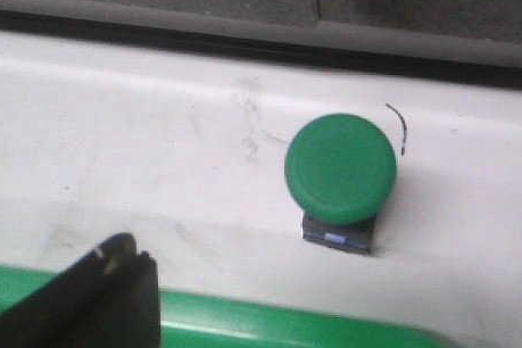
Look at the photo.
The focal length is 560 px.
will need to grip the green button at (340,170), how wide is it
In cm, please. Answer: 3.8 centimeters
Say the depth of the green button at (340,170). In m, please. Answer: 0.187 meters
